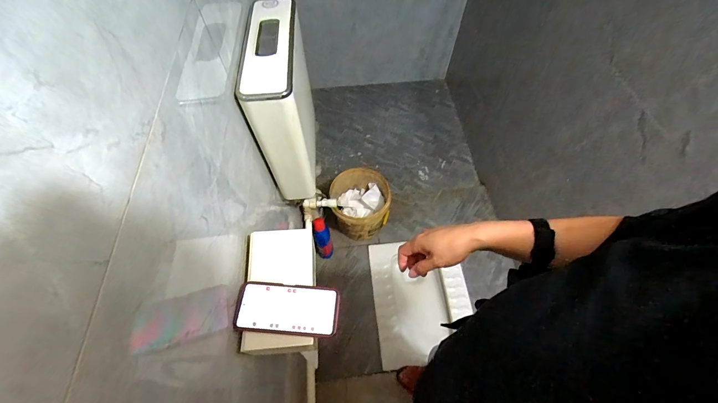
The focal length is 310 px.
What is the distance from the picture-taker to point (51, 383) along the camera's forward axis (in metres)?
0.206

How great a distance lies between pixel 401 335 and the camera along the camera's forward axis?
4.242ft

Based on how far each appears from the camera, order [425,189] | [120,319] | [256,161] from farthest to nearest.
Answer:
[425,189] > [256,161] > [120,319]

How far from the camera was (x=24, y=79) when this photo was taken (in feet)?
0.678

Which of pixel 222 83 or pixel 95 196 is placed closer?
pixel 95 196

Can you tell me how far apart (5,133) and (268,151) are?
54.9 centimetres

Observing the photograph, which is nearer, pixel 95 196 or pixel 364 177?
pixel 95 196

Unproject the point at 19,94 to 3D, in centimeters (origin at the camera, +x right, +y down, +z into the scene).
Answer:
(-21.8, -6.9, 20.2)

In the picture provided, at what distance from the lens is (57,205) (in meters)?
0.222

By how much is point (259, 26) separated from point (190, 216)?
525 mm

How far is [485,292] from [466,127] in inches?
39.28

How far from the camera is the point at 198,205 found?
16.65 inches

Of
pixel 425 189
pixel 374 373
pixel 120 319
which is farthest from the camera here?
pixel 425 189

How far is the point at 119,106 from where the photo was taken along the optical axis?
0.951 feet

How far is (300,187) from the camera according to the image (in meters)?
0.860

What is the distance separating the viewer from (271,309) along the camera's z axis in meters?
0.517

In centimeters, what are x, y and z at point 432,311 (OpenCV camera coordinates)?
(31.2, 46.4, 132.6)

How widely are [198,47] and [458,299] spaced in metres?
1.274

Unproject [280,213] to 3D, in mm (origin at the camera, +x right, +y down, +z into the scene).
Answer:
(-289, 44, 1157)

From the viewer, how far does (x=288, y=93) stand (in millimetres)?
606

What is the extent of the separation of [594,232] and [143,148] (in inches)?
21.45

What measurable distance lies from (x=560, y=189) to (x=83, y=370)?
1.300 meters
